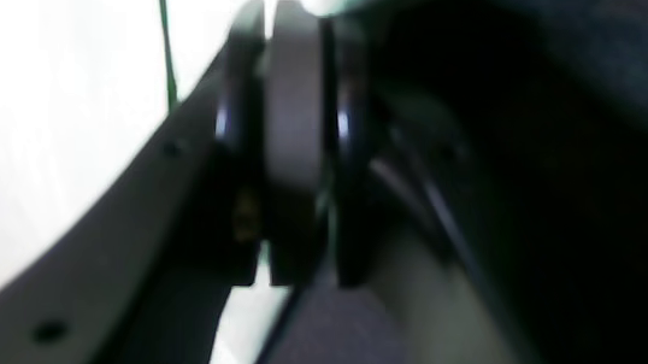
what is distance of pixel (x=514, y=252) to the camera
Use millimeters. approx. 70 millimeters
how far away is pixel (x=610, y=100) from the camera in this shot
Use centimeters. approx. 10.7 centimeters
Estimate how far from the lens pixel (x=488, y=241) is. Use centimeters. approx. 7.0 centimeters
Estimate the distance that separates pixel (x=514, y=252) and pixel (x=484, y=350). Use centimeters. approx. 1.1 centimeters
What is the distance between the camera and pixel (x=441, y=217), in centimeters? approx. 7.5 centimeters
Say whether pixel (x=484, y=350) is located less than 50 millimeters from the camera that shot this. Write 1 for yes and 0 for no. 0
